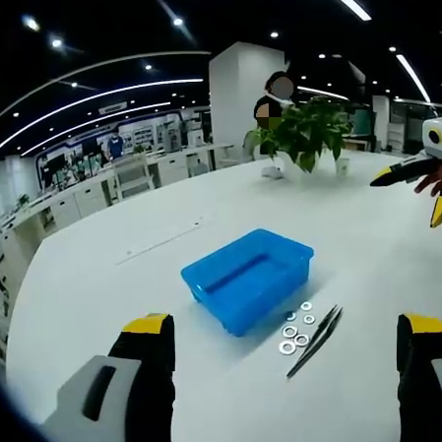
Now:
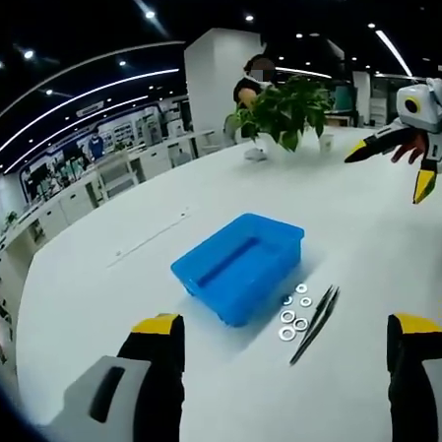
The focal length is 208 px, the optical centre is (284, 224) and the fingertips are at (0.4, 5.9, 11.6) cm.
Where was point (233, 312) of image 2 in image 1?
[237, 322]
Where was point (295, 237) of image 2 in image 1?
[305, 256]
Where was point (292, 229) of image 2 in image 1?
[302, 248]
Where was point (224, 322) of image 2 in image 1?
[227, 331]
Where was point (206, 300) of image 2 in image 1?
[211, 308]
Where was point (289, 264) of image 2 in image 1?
[296, 281]
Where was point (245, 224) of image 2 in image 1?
[257, 240]
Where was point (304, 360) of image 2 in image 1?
[303, 374]
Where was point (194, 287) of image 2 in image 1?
[201, 294]
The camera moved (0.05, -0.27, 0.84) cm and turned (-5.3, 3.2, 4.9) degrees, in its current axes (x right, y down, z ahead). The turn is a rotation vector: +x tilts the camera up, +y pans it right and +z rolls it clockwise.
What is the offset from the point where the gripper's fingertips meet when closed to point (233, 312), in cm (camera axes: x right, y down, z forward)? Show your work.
Match in image 1: (237, 322)
Lens distortion: too large to triangulate
Depth ≈ 21.3 cm
Right of the camera ≈ -5.7 cm
Down from the camera ≈ 9.8 cm
From the fingertips = (right, down, depth) − fingertips = (-5.7, 9.8, 21.3) − (0.4, 5.9, 11.6) = (-6.1, 3.9, 9.7) cm
Between the fingers? no
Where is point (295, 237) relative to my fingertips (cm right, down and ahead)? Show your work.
Match in image 1: (305, 256)
Lens distortion: small
With the camera's turn undone = (305, 256) rotated by (5.3, -3.2, -4.9) degrees = (295, 235)
Disparity in y = 235 − 237 = -2 px, too small to triangulate
Depth ≈ 28.8 cm
Right of the camera = (x − centre x) × depth / focal length = (295 − 284) × 28.8 / 208 = 1.5 cm
Down from the camera = (y − centre y) × depth / focal length = (237 − 224) × 28.8 / 208 = 1.8 cm
From the fingertips = (right, down, depth) − fingertips = (1.5, 1.8, 28.8) − (0.4, 5.9, 11.6) = (1.1, -4.1, 17.2) cm
Between the fingers? no
